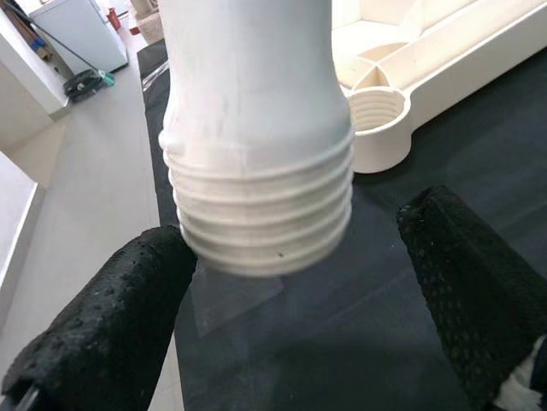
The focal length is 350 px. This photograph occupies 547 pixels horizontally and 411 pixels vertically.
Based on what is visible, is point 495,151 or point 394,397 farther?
point 495,151

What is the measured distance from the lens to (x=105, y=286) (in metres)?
0.065

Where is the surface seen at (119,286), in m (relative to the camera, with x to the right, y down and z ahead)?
(-0.030, 0.015, 0.065)

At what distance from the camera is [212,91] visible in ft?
0.239

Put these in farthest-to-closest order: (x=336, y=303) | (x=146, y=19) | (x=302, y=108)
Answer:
(x=146, y=19) → (x=336, y=303) → (x=302, y=108)

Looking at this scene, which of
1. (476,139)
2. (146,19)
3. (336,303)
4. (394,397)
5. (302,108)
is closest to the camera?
(302,108)

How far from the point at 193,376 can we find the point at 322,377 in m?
0.070

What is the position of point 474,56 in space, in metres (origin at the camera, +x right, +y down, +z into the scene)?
(0.136, -0.102, 0.234)

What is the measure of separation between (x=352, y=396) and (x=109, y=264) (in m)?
0.123

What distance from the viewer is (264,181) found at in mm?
74

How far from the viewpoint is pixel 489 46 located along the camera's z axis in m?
0.236

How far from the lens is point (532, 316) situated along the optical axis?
0.183 feet

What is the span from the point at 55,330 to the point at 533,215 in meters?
0.205

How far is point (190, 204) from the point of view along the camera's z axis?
8.2 centimetres

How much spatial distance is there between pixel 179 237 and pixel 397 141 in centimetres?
17.3

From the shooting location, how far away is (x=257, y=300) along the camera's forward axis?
0.653 feet

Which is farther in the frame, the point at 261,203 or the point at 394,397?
the point at 394,397

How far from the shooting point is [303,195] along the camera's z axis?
3.05 inches

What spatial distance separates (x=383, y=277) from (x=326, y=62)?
0.132 metres

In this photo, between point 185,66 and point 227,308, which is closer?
point 185,66

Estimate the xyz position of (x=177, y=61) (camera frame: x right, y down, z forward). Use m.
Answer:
(-0.022, -0.032, 0.076)

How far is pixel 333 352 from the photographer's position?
0.163 meters

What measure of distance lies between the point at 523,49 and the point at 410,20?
0.115 meters
